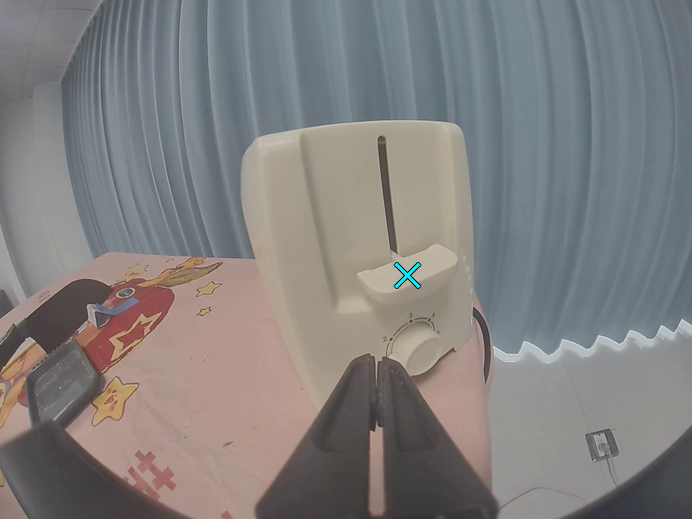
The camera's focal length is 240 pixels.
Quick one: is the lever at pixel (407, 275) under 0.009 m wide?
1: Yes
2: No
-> 2
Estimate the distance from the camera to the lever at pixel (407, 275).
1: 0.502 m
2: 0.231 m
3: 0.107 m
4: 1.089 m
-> 3
